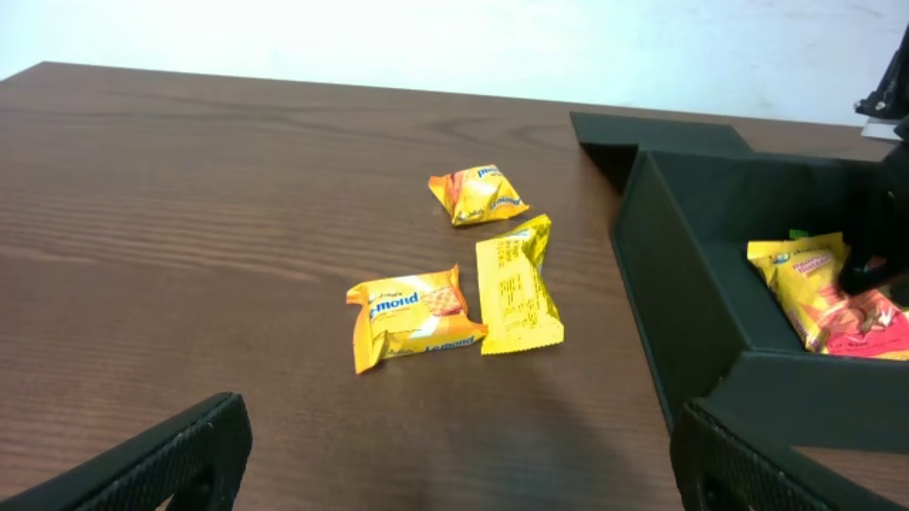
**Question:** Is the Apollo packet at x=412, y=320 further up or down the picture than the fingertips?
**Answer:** In the picture, the Apollo packet at x=412, y=320 appears further up.

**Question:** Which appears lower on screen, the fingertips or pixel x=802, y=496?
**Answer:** In the shot, pixel x=802, y=496 appears lower than the fingertips.

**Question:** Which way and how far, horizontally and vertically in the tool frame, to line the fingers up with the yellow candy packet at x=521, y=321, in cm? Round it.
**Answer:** The gripper should go 4 cm right and 9 cm down.

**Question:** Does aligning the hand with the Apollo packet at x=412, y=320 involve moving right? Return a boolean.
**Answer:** False

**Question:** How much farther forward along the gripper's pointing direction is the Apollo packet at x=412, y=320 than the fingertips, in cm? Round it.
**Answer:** 16 cm from the fingertips.

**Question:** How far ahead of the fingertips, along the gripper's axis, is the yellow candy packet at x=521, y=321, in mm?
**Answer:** Approx. 163 mm.

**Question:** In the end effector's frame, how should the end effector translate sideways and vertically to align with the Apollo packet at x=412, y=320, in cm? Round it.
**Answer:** The alignment correction needed for the Apollo packet at x=412, y=320 in the gripper frame is 3 cm left and 8 cm down.

